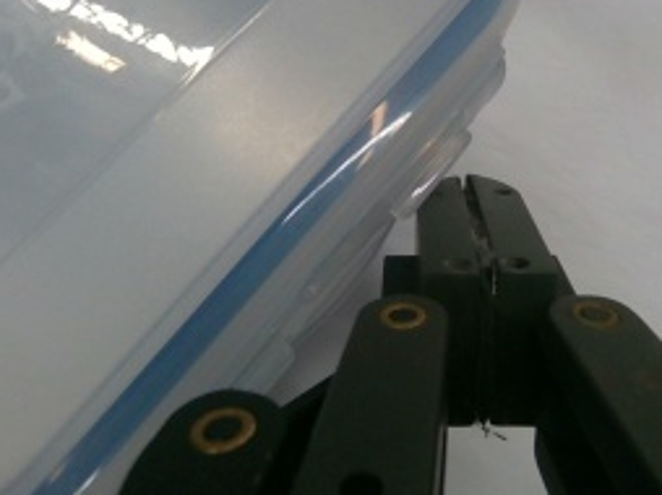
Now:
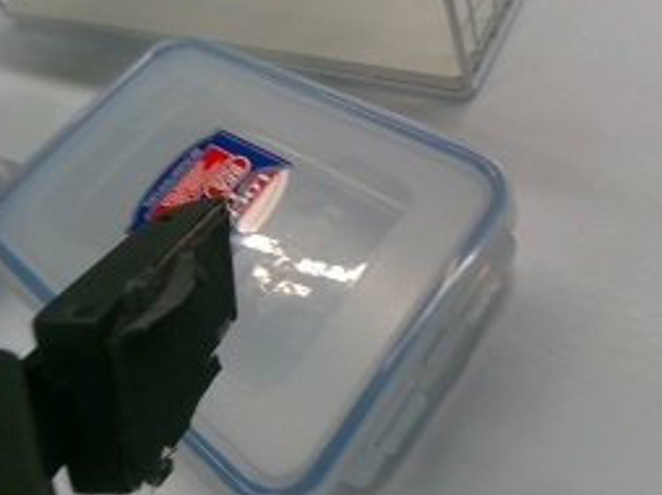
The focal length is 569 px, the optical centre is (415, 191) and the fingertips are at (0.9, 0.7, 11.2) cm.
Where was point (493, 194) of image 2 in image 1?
out of view
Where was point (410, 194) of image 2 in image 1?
out of view
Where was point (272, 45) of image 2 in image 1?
out of view
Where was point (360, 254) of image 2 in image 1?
[202, 29]
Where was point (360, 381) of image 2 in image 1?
[179, 299]
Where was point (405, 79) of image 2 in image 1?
out of view
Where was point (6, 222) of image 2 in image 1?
out of view
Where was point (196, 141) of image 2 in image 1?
out of view
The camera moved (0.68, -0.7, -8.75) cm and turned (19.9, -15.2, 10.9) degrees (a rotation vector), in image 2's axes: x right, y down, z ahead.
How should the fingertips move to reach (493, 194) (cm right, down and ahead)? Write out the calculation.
Match in image 1: out of view, so can't triangulate
Estimated depth ~ 17.8 cm
Right of the camera = (x - centre x) * depth / focal length = (493 - 415) * 17.8 / 569 = 2.4 cm
Down from the camera = (y - centre y) * depth / focal length = (194 - 191) * 17.8 / 569 = 0.1 cm
Offset = (right, down, depth) - fingertips = (2.4, 0.1, 17.8) - (0.9, 0.7, 11.2) = (1.5, -0.6, 6.6) cm
Would closing now pinch that exact spot? no
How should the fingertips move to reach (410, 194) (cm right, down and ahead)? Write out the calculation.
Match in image 1: out of view, so can't triangulate
Estimated depth ~ 18.5 cm
Right of the camera = (x - centre x) * depth / focal length = (410 - 415) * 18.5 / 569 = -0.2 cm
Down from the camera = (y - centre y) * depth / focal length = (194 - 191) * 18.5 / 569 = 0.1 cm
Offset = (right, down, depth) - fingertips = (-0.2, 0.1, 18.5) - (0.9, 0.7, 11.2) = (-1.1, -0.6, 7.3) cm
Would closing now pinch that exact spot? no
